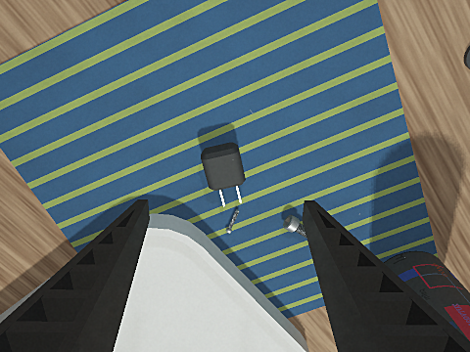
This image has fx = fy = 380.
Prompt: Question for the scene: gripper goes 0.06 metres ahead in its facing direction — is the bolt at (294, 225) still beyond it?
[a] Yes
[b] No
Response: a

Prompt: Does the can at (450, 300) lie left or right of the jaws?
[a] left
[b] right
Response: b

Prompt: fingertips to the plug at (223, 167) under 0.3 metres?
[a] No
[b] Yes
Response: b

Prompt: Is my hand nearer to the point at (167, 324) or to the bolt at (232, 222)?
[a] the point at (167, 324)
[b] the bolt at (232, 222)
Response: b

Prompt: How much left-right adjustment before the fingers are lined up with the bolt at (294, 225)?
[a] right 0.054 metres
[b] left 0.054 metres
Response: a

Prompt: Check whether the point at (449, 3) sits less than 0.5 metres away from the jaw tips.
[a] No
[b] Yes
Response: b

